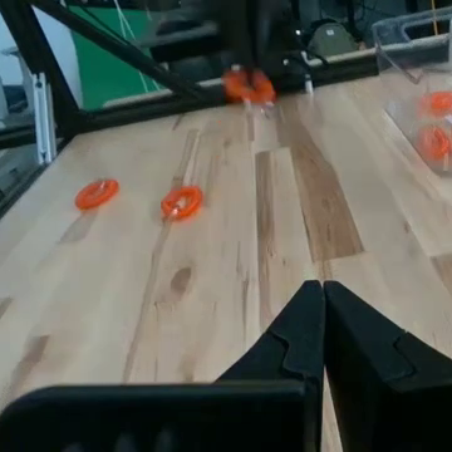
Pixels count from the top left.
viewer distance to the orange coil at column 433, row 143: 17 inches
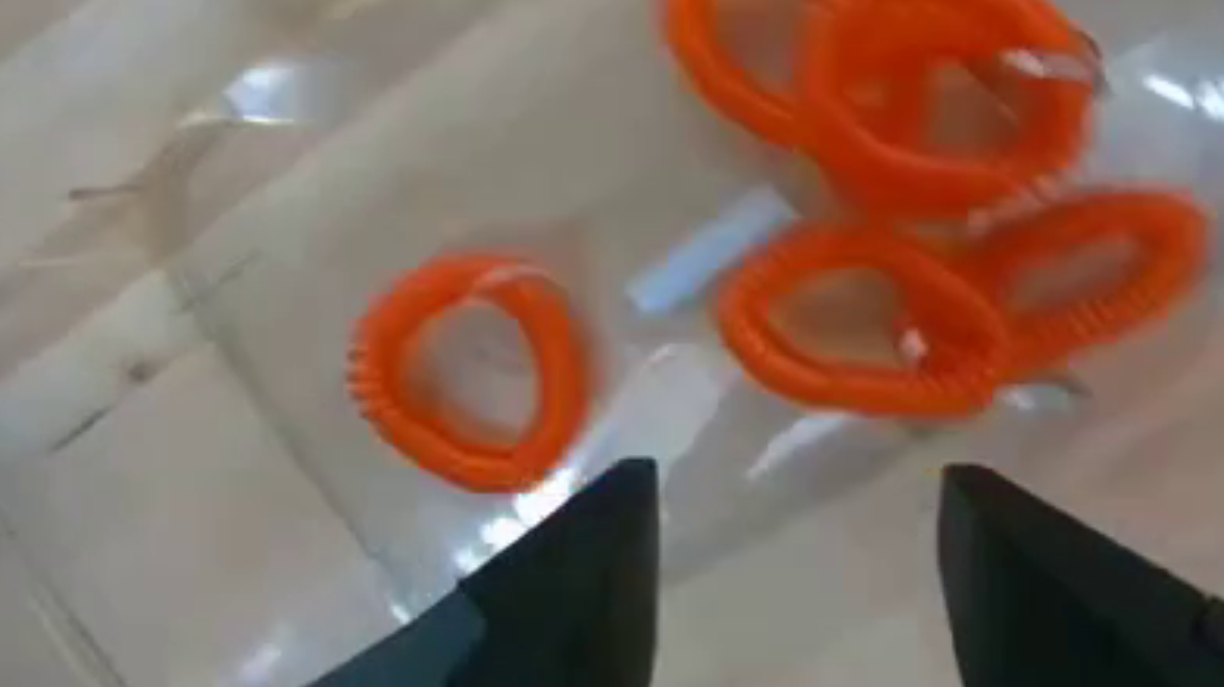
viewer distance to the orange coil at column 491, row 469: 9 inches
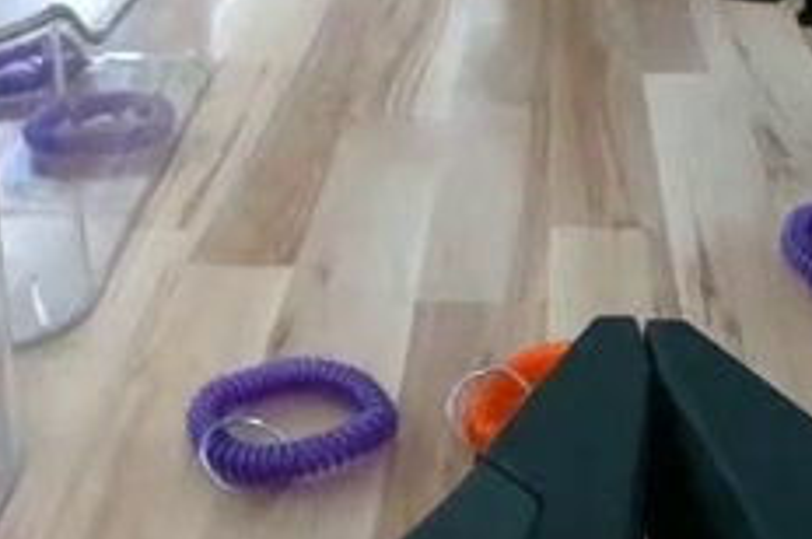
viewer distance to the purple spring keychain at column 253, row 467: 12 inches
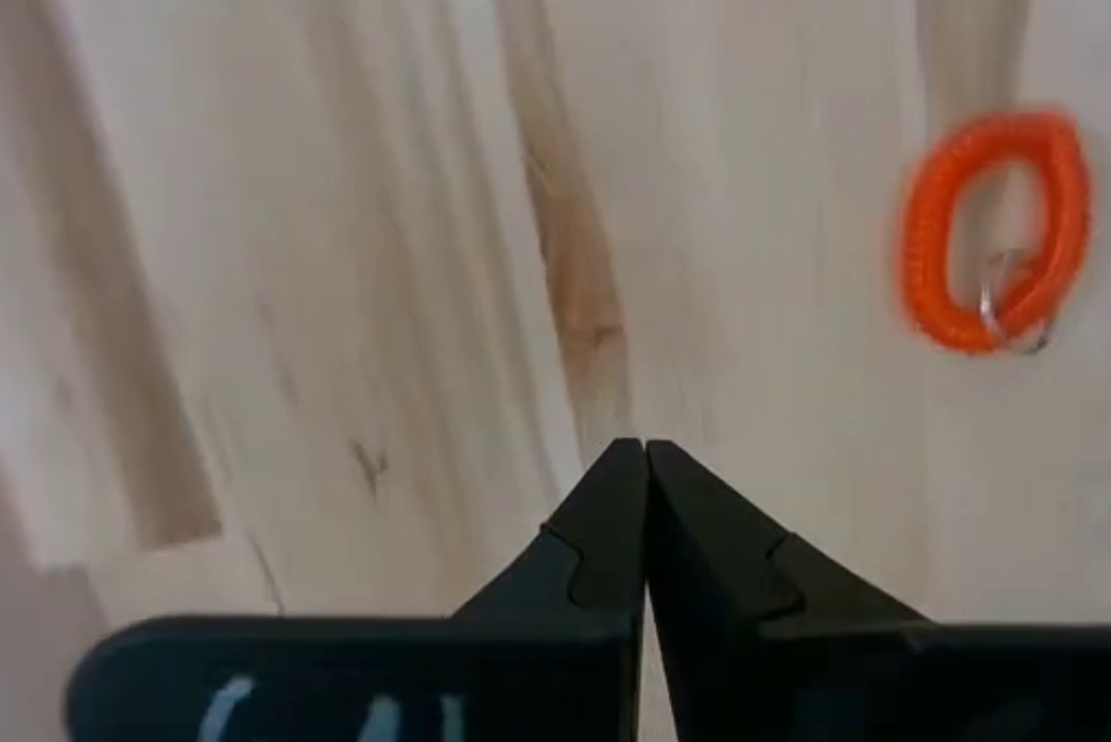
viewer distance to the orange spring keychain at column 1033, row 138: 6 inches
